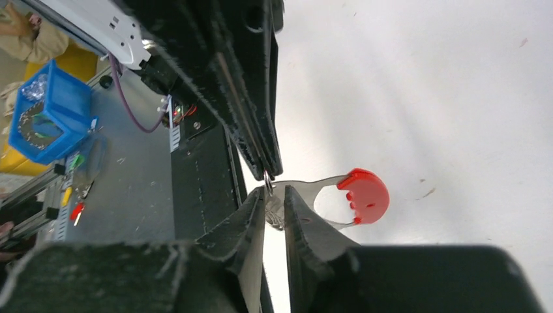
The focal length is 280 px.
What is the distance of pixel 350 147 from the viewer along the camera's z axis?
0.39m

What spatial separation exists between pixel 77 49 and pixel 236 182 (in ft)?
10.00

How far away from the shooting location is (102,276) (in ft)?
0.10

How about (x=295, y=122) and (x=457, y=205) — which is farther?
(x=295, y=122)

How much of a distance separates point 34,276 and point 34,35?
121.54 inches

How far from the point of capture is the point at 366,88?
16.31 inches

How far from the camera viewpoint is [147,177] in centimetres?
57.9

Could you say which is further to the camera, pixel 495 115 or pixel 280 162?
pixel 495 115

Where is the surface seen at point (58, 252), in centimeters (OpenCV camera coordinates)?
(-2.6, 1.1, 3.3)

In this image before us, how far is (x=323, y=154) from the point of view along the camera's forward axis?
40.8 cm

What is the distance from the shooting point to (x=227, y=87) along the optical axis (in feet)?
0.39

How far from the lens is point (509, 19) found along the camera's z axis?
1.160 feet

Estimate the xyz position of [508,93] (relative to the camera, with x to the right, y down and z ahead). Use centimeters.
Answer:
(27.0, -7.6, 32.5)

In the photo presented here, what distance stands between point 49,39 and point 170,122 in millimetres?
2545

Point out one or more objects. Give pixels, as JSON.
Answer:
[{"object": "blue bin", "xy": [49, 117]}]

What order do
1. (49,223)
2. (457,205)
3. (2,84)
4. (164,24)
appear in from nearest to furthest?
(164,24), (457,205), (49,223), (2,84)

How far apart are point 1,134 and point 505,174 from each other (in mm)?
3126

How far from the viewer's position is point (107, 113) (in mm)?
751
